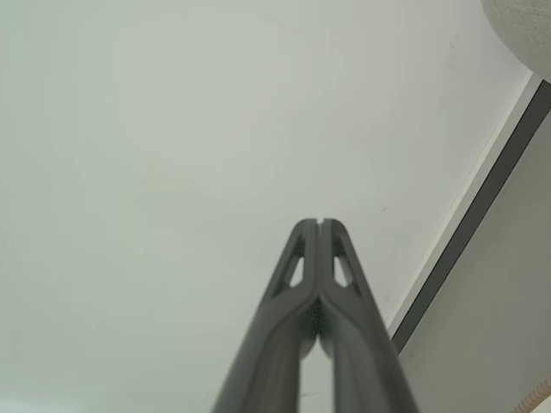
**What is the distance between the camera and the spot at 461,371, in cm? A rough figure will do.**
74 cm.

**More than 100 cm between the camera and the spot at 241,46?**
nope

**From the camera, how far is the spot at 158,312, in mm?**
Around 880 mm.

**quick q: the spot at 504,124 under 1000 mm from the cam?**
yep

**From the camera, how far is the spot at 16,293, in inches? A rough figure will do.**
Maybe 33 in.

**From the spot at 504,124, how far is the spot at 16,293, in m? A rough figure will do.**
My estimate is 0.95 m.

